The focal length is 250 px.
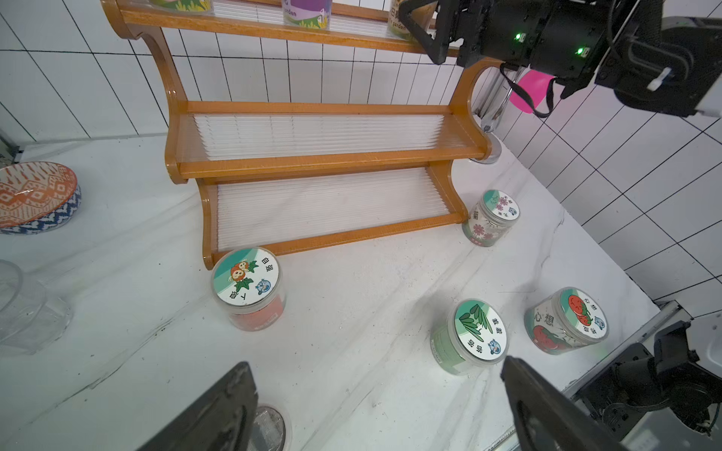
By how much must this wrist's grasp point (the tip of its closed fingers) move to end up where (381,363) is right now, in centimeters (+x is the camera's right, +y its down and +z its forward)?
(1.1, 13.8, 27.7)

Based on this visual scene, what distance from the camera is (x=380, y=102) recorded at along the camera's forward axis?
0.736m

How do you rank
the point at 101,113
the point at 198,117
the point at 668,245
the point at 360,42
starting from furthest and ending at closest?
the point at 668,245
the point at 101,113
the point at 198,117
the point at 360,42

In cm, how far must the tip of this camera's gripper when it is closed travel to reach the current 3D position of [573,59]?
27.1

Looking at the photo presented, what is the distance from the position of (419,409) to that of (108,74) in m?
0.687

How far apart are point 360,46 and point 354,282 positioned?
0.318 meters

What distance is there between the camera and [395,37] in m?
0.323

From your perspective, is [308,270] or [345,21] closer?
[345,21]

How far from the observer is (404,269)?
0.466m

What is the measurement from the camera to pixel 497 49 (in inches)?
9.29

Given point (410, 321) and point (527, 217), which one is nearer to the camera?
point (410, 321)

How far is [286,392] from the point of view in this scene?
12.89 inches

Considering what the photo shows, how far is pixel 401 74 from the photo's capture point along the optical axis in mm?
704

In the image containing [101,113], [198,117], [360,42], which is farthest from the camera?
[101,113]

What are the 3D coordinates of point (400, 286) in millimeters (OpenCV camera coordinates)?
(48, 98, 447)

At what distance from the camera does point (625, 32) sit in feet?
0.628

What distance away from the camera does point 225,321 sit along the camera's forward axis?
1.167 feet

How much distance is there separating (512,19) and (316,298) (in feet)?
1.284

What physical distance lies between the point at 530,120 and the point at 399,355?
0.755m

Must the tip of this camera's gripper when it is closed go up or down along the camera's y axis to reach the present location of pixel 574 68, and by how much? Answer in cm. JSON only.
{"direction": "up", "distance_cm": 17.7}

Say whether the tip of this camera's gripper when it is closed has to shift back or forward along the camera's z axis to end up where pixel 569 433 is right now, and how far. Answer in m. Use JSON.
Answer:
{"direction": "back", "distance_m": 0.035}

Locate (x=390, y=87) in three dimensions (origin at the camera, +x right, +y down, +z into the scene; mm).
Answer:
(47, -368, 717)

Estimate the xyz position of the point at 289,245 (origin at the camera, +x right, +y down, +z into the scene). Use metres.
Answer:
(-0.143, 0.030, 0.434)

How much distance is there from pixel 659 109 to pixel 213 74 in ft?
2.065

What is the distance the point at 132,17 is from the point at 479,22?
0.304m

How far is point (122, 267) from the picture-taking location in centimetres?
36.5

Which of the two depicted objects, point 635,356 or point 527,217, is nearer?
point 635,356
